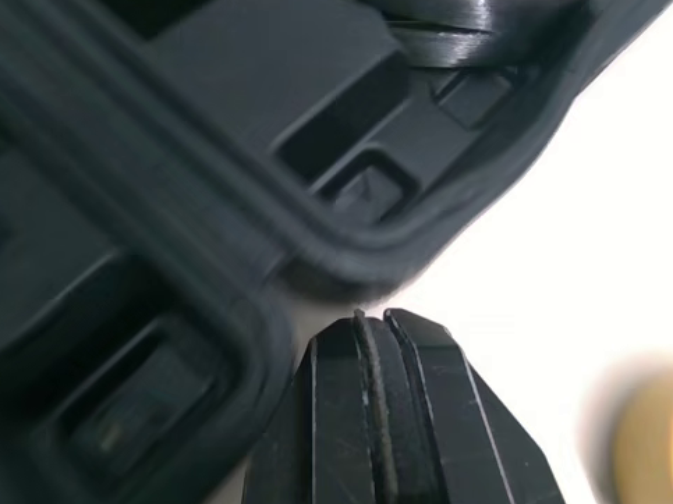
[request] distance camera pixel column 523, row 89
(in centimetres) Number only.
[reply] 11.9
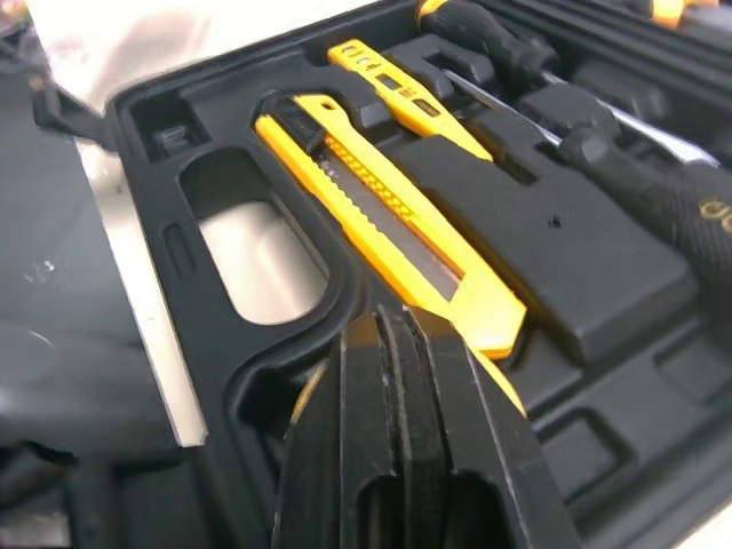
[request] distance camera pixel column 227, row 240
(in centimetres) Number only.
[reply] 15.0
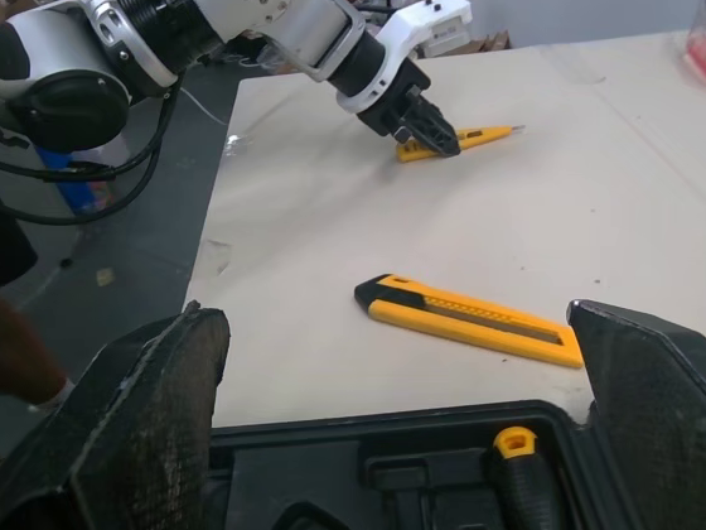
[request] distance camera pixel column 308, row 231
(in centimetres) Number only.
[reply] 37.4
